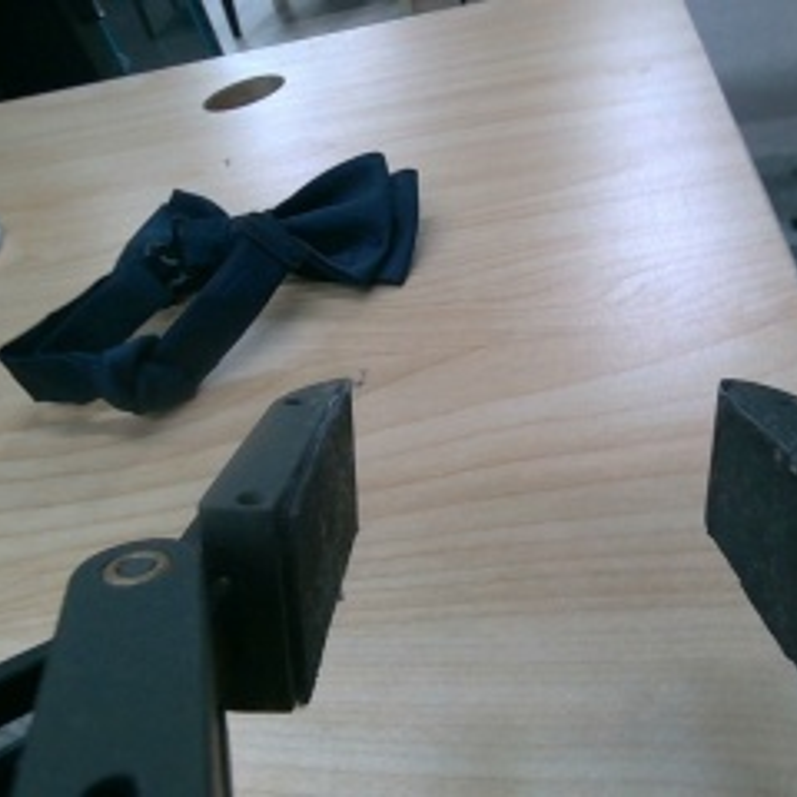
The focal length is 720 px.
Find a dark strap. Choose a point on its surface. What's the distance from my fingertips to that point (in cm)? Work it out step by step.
Where the fingertips would meet: at (533, 439), depth: about 11.2 cm
Dark strap: at (333, 237), depth: about 24.4 cm
Ahead = object depth - fingertip depth = 24.4 - 11.2 = 13.2 cm
Right of the fingertips: about -5.7 cm
Down from the fingertips: about -6.1 cm
Total distance = sqrt(ahead^2 + right^2 + down^2) = sqrt(13.2^2 + (-5.7)^2 + (-6.1)^2) = 15.6 cm
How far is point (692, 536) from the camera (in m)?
0.149
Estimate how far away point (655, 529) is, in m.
0.151
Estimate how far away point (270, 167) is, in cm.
32.9
